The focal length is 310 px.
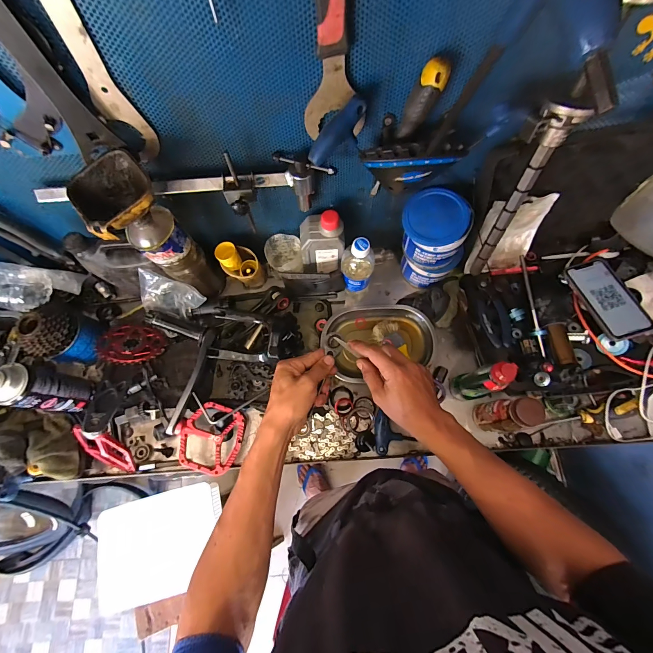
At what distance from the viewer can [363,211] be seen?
566 mm

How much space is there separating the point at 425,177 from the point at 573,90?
0.171 meters

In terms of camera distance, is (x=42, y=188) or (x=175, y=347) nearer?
(x=42, y=188)

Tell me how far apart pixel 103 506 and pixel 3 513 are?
416 mm

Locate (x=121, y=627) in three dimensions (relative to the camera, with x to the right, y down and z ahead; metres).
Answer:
(-0.804, 1.179, 1.212)

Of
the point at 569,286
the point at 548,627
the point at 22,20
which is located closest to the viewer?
the point at 548,627

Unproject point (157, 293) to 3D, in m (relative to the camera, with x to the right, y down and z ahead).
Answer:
(-0.324, -0.064, 0.592)

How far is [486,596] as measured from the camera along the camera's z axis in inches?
9.64

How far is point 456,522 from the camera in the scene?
0.417m

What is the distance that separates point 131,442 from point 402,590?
536 mm

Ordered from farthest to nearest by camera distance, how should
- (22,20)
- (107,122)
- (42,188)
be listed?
(42,188), (107,122), (22,20)

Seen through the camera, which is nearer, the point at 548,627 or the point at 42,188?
the point at 548,627

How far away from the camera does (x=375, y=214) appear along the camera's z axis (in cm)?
57.9

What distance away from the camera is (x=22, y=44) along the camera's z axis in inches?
11.16

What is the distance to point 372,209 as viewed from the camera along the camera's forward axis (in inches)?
22.25

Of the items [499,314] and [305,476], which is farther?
[305,476]

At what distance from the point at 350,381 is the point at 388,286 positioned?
0.219 metres

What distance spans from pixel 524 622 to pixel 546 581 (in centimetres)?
19.2

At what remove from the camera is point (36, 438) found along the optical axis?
54.3cm

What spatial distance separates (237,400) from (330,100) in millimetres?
490

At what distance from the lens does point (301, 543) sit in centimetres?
48.3

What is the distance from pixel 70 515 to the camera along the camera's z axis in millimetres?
1257

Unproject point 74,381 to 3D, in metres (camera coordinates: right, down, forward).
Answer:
(-0.458, 0.100, 0.562)
